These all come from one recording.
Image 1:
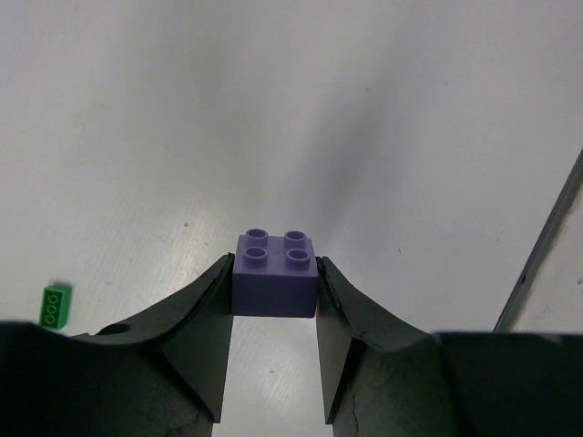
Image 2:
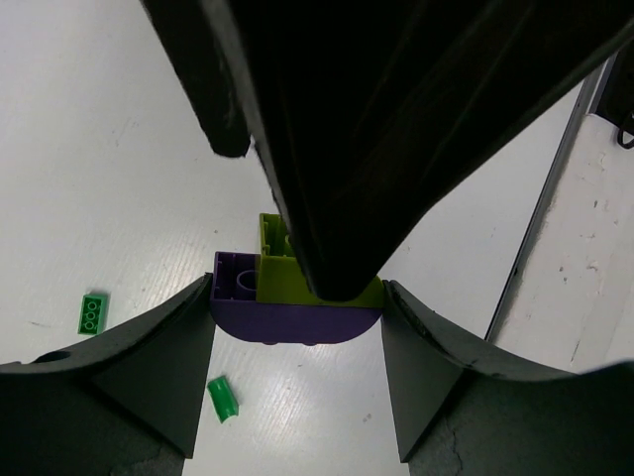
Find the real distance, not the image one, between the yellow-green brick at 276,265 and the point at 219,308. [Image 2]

2.5 centimetres

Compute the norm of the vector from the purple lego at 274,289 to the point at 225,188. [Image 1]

17.5 centimetres

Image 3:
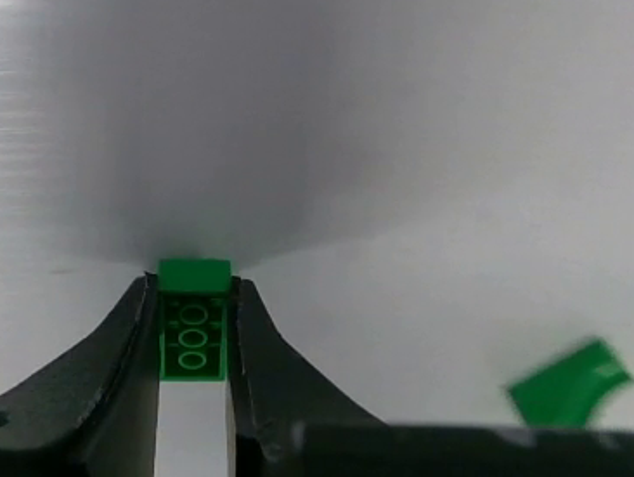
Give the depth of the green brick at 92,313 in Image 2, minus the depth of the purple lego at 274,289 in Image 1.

18.6 centimetres

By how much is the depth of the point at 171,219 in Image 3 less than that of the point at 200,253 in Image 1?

14.4 centimetres

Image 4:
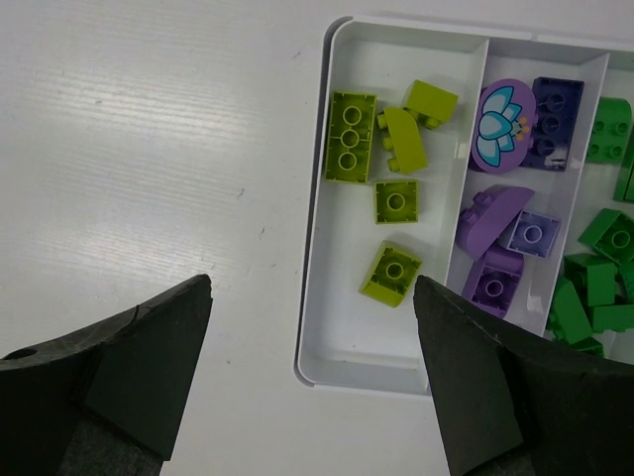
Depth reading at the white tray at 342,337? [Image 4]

33.3 centimetres

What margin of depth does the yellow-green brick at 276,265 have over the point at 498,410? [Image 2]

7.3 centimetres

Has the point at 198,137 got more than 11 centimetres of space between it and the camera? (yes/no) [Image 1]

yes

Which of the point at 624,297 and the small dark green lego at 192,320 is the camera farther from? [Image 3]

the point at 624,297

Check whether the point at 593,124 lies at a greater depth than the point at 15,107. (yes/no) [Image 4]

no

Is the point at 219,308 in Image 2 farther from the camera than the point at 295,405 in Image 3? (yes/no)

yes

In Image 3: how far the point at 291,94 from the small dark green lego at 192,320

5.3 centimetres

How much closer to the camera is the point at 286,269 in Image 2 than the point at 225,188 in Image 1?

15.7 centimetres

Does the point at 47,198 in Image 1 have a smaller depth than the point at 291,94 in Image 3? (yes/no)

no

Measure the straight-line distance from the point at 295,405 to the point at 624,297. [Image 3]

14.4 centimetres

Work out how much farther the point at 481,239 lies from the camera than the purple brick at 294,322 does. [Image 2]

24.3 centimetres

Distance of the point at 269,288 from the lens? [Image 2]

13.2 centimetres

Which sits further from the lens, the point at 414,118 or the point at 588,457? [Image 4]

the point at 414,118

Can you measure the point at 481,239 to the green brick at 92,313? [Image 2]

35.8 centimetres

